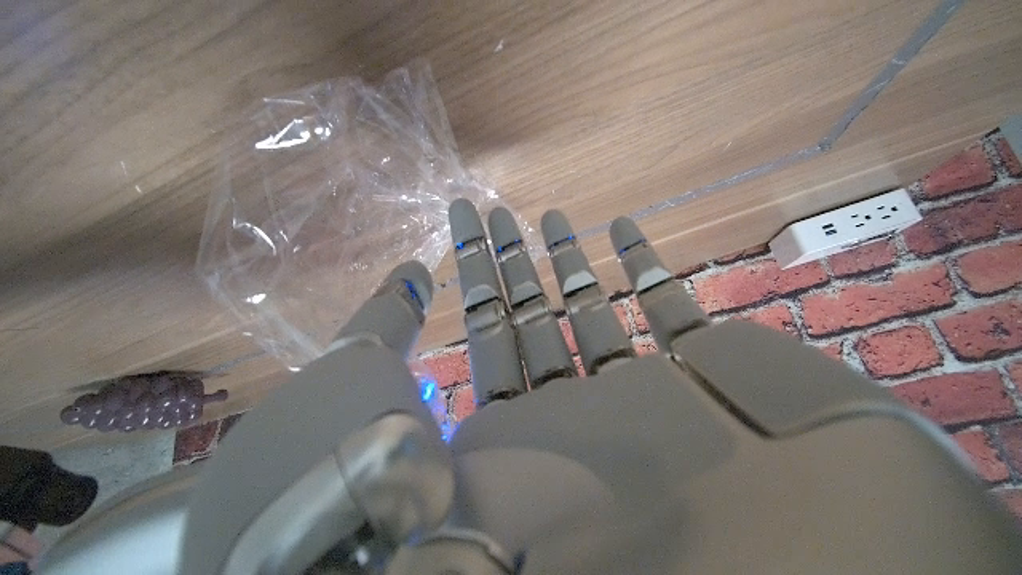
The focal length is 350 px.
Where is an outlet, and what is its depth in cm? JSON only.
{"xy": [824, 233], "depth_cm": 47.5}
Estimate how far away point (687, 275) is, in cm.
58.9
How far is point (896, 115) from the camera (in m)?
0.301
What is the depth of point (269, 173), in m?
0.176
